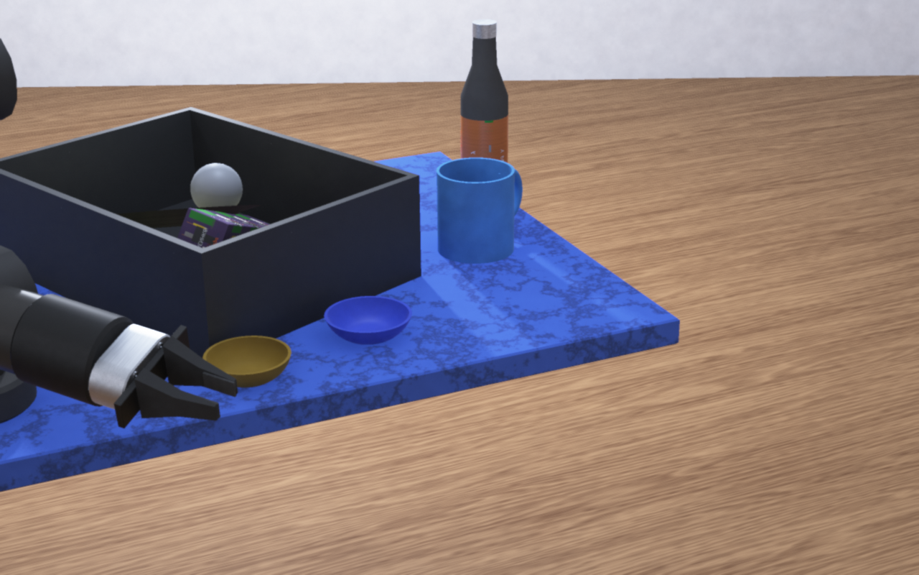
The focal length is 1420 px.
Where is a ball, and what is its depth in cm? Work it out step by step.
Pixel: (216, 186)
Edge pixels: (190, 186), (241, 183)
Span in the image = √((241 − 190)² + (186 − 183)²) = 51 px
Actual span ≈ 5.5 cm
Distance = focal length × actual span / span in the image = 1420 × 5.5 / 51 = 153.1 cm
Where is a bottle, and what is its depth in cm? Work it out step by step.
Pixel: (484, 99)
Edge pixels: (462, 91), (506, 91)
Span in the image = 506 − 462 = 44 px
Actual span ≈ 5.4 cm
Distance = focal length × actual span / span in the image = 1420 × 5.4 / 44 = 174.3 cm
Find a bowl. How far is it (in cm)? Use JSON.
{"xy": [250, 359], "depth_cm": 139.7}
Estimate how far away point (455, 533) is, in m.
2.23
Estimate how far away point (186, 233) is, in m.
1.46
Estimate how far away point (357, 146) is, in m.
4.03
